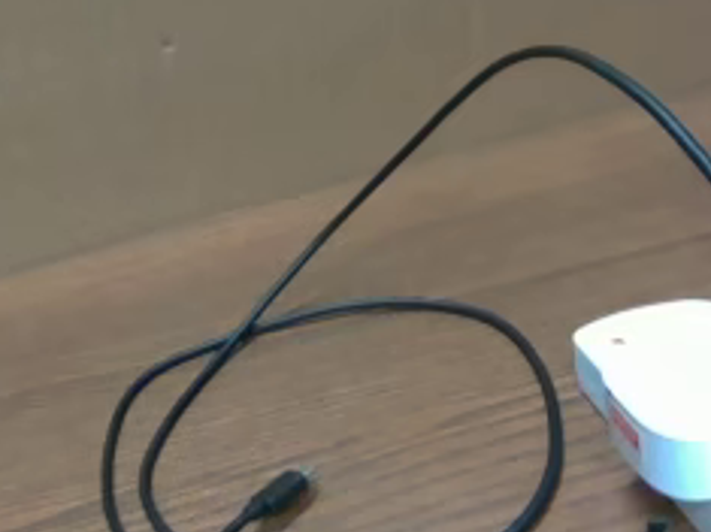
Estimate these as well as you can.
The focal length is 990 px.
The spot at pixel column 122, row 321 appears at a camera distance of 528 millimeters.
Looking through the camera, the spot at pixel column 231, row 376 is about 465 millimeters away.
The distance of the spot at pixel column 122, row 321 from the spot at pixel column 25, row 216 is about 130 millimeters.
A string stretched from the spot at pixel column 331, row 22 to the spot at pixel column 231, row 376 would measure 243 millimeters.
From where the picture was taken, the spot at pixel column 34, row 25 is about 558 millimeters away.
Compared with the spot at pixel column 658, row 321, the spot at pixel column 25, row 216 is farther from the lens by 241 millimeters.
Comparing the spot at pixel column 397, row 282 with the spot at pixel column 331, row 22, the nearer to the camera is the spot at pixel column 397, row 282.
